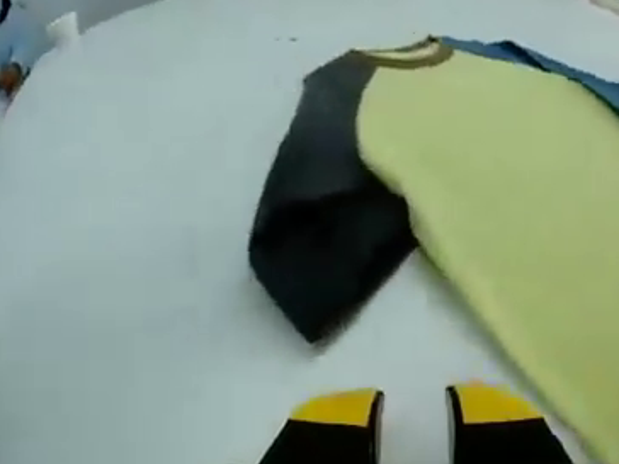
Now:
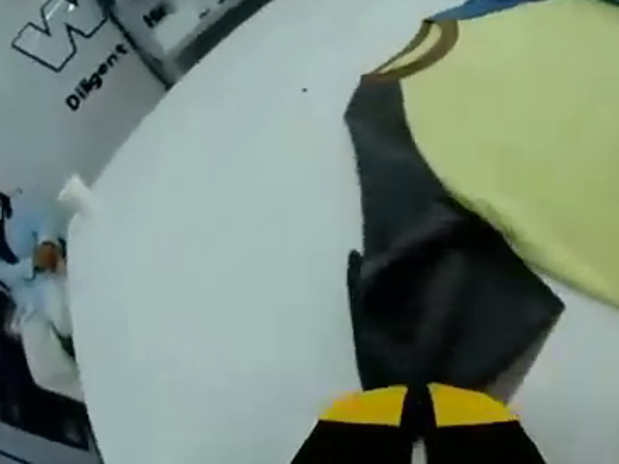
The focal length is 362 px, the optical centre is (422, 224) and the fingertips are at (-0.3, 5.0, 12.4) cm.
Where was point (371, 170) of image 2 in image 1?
[308, 118]
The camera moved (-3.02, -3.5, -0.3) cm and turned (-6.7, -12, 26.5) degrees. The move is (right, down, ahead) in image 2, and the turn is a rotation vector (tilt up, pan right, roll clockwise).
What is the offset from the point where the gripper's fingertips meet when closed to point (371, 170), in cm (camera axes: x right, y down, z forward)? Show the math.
In image 1: (308, 118)
Lens distortion: small
Corrected for the turn = (308, 118) rotated by (6.7, 12, -26.5) degrees = (339, 124)
Parallax in y = 124 - 170 = -46 px
Pixels from centre = 124 - 224 = -100 px
Depth = (focal length * move down - pixels from centre * move ahead) / parallax = (362 * (-3.5) - (-100) * (-0.3)) / (-46) = (-1267 - 30) / (-46) = -1297 / (-46) = 28.2 cm
Right of the camera = (x - centre x) * depth / focal length = (371 - 422) * 28.2 / 362 = -4.0 cm
Down from the camera = (y - centre y) * depth / focal length = (170 - 224) * 28.2 / 362 = -4.2 cm
Offset = (right, down, depth) - fingertips = (-4.0, -4.2, 28.2) - (-0.3, 5.0, 12.4) = (-3.7, -9.2, 15.8) cm
Is that point where the fingertips would close? no
